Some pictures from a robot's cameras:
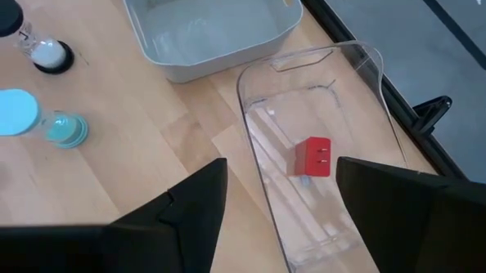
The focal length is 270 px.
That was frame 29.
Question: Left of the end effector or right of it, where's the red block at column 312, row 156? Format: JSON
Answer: {"answer": "right"}

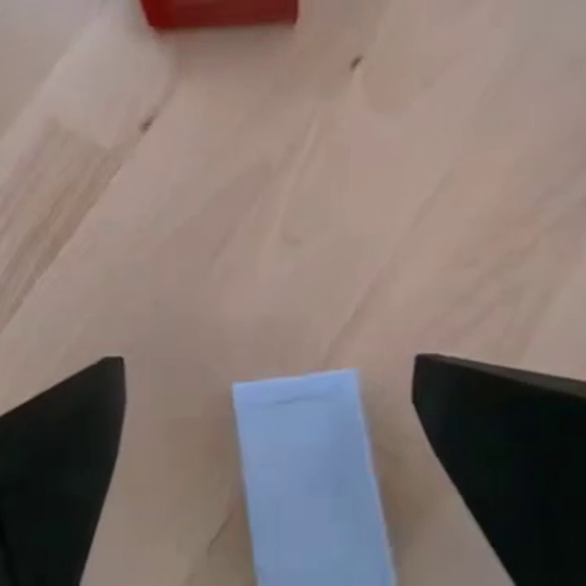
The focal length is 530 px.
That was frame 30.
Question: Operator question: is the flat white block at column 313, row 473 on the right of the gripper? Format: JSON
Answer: {"answer": true}

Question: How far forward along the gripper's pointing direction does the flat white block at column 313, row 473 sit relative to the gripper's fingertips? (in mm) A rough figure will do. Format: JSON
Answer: {"answer_mm": 18}

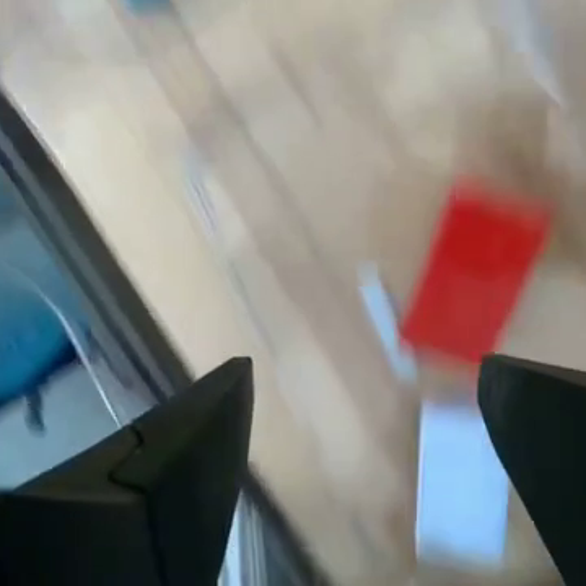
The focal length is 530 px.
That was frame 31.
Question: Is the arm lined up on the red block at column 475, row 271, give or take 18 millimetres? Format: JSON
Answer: {"answer": false}

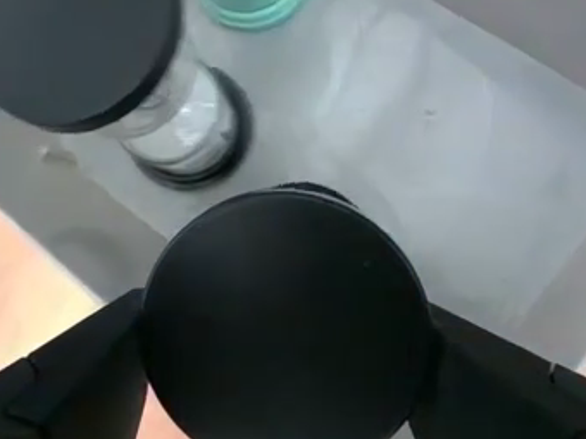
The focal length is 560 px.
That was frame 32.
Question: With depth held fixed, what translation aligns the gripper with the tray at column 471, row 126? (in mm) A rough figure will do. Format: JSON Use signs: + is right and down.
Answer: {"right_mm": 74, "down_mm": -21}

